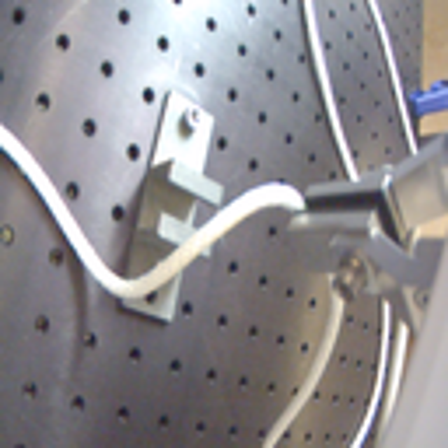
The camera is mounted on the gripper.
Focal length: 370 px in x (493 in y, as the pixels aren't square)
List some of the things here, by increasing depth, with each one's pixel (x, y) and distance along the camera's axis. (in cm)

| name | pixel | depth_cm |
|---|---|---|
| metal clip bracket | [173, 187] | 18.8 |
| blue plastic part | [435, 99] | 34.6 |

